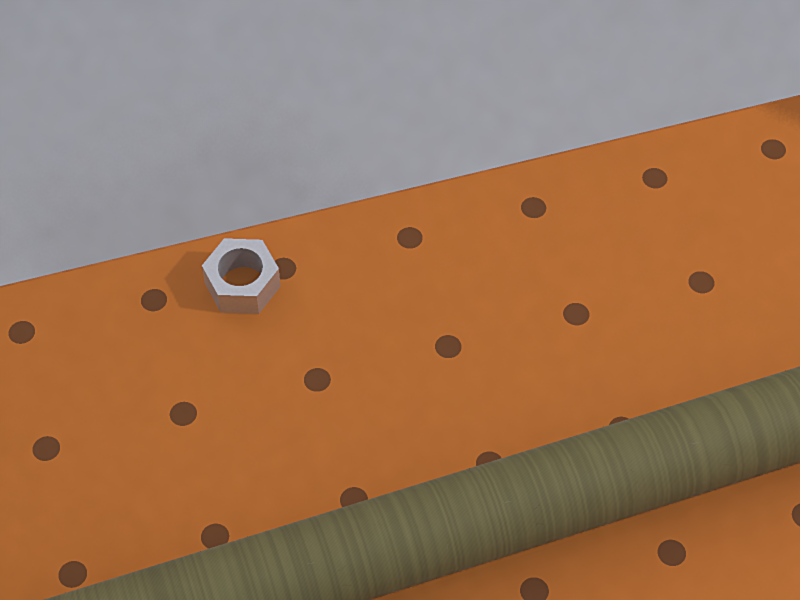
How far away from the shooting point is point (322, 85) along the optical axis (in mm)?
1688

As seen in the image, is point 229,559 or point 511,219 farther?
point 511,219

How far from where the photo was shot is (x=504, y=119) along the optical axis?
1.667 metres

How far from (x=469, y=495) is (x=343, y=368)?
6.7cm

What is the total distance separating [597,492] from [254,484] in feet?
0.311

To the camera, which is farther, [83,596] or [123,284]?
[123,284]

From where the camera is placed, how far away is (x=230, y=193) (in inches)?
63.89

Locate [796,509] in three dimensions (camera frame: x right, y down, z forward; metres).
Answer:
(0.108, 0.057, 0.485)

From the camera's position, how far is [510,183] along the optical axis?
0.541 metres

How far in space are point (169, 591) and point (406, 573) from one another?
0.060 m

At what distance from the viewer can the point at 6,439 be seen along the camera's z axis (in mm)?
496

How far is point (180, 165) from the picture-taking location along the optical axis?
163.9 cm

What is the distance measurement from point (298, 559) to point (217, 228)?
1.169 meters

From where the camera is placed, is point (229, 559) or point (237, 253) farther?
point (237, 253)

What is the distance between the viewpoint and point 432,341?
51.2 cm

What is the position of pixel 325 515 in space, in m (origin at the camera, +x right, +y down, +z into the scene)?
(-0.019, 0.056, 0.461)

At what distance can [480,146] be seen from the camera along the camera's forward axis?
5.416ft

